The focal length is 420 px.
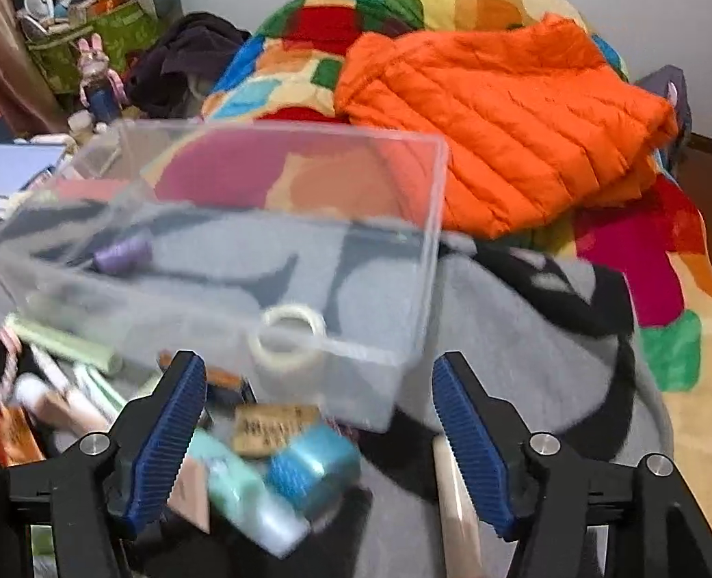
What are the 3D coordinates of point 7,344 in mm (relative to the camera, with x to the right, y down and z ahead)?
(-228, 43, 208)

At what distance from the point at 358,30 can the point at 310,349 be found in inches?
29.41

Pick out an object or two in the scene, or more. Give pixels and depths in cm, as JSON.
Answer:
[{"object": "purple spool", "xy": [124, 250], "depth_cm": 27.8}, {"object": "mint tube", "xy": [246, 492], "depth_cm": 16.1}, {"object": "blue tape roll", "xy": [314, 469], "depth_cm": 14.8}, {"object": "orange jacket", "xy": [501, 122], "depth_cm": 43.7}, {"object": "wooden stamp", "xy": [457, 533], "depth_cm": 15.3}, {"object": "colourful quilt", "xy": [659, 280], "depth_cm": 41.2}]

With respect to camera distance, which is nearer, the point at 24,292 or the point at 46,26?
the point at 24,292

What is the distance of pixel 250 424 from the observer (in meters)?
0.187

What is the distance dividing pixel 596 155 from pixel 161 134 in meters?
0.429

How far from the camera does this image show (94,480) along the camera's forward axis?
0.060m

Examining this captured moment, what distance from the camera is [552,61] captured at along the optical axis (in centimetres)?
50.2

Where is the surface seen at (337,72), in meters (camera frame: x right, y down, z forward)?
(-0.026, -0.371, 0.659)

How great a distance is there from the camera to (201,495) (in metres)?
0.141

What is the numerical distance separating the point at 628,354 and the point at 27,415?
33.7 centimetres

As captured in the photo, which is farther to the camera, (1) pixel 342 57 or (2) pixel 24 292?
(1) pixel 342 57

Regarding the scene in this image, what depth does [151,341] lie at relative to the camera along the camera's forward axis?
7.53 inches

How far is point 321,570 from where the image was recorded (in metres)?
0.150

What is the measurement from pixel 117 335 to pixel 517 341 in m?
0.219

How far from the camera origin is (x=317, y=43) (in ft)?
2.284

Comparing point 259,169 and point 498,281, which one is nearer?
point 498,281

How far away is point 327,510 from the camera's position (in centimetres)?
17.0
